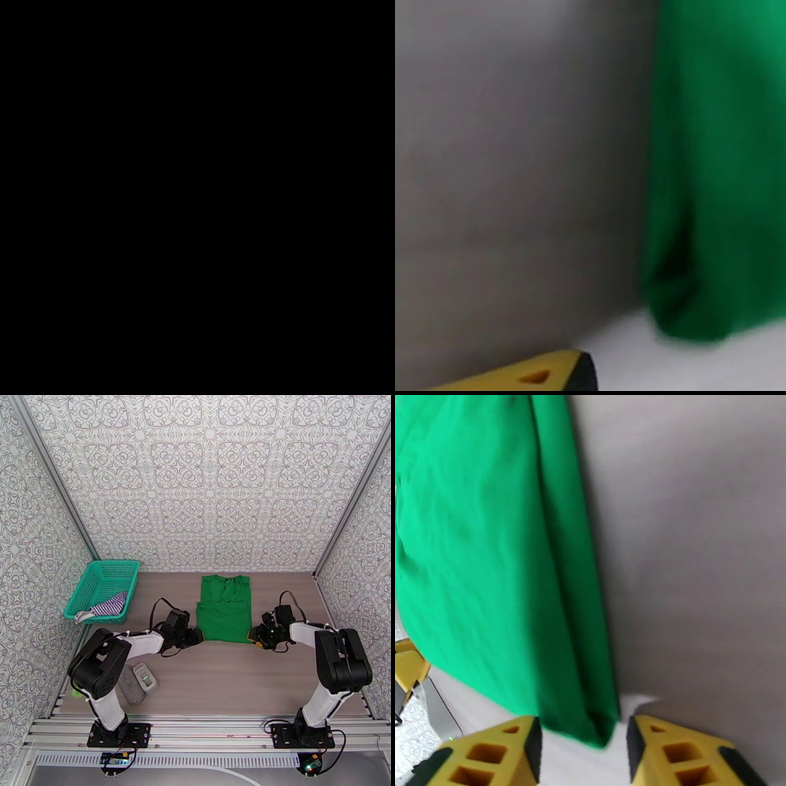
The depth at the surface at 571,256 is 9.7 cm.
The 3D distance between the surface at 571,256 and the surface at 466,338 comes to 2.5 cm.
The z-distance from the camera to the surface at 466,338 is 9.0 cm.
The distance from the surface at 692,161 to the surface at 589,89 is 2.3 cm.
Of the two, the surface at 695,350 and the surface at 455,301, the farther is the surface at 695,350.
In camera coordinates, the surface at 499,263 has a depth of 9.0 cm.
The camera sees the surface at 589,89 at a depth of 9.1 cm.
The depth at the surface at 692,161 is 9.4 cm.
